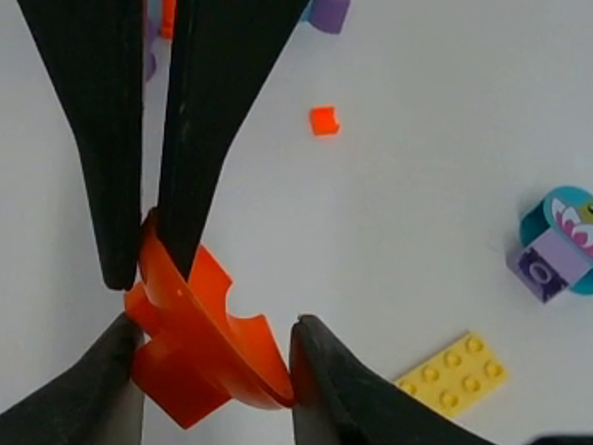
Measured from the camera, the tiny orange brick located at (323, 120) is 44 cm away.
The actual distance between point (320, 368) and the tiny orange brick located at (323, 120) is close to 34 cm.
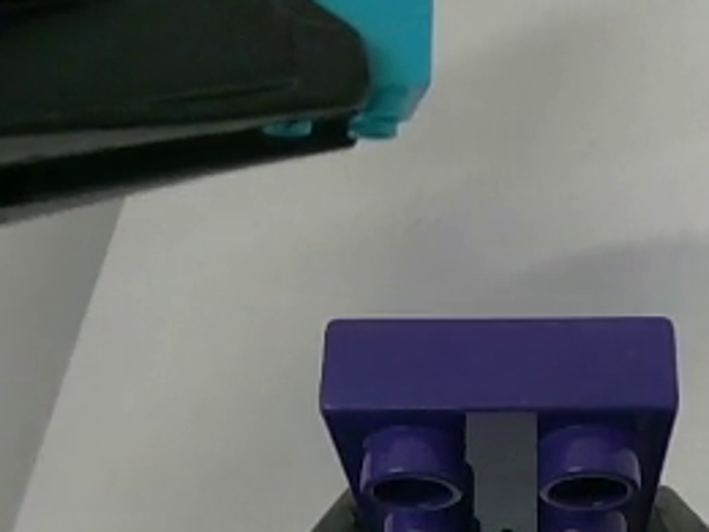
Measured from the camera, the dark purple lego located at (503, 429) is 10 cm away.
The actual distance between point (200, 279) and the teal lego located at (374, 53) is close to 38 cm.
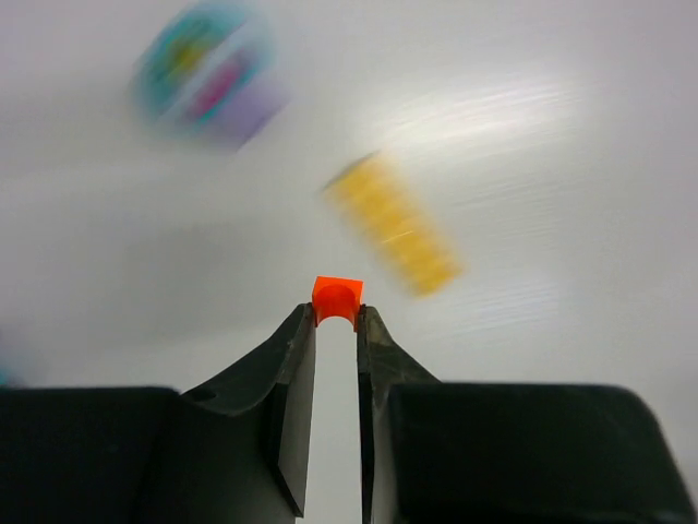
Measured from the camera, the tiny orange lego located at (336, 298) is 14 cm away.
The actual distance between the flat yellow lego located at (395, 223) and the tiny orange lego located at (336, 298) is close to 15 cm.
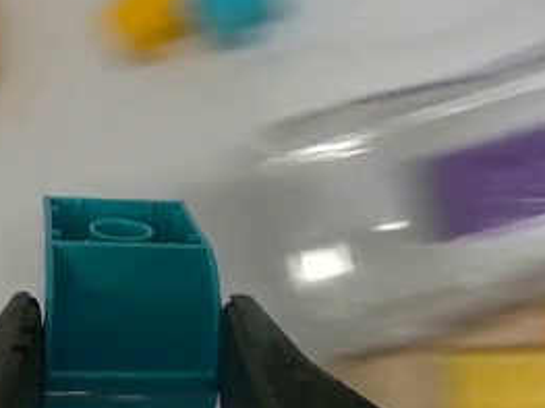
Measured from the camera, the teal lego brick located at (129, 276) is 14 cm away.
The actual distance between point (400, 390) and the teal lego brick located at (129, 276) is close to 22 cm.
